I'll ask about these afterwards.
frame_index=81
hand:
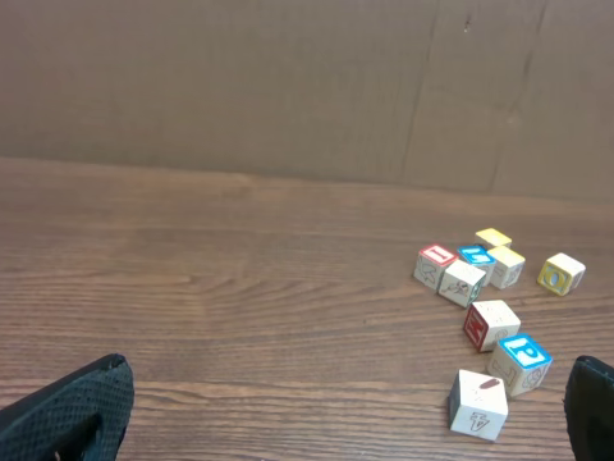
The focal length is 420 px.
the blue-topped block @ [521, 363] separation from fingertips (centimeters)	24.7
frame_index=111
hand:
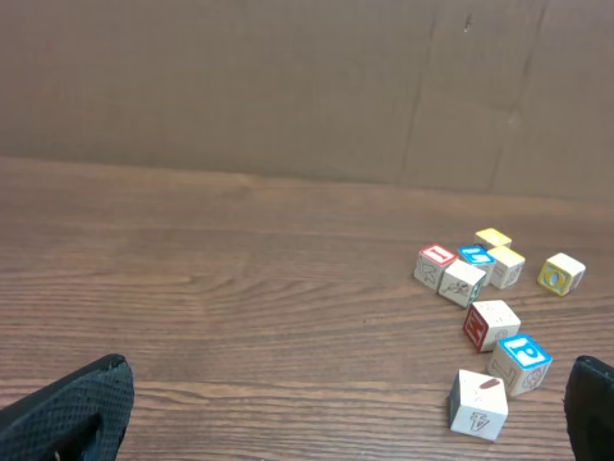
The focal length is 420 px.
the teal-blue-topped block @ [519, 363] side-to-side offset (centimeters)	right 12.7
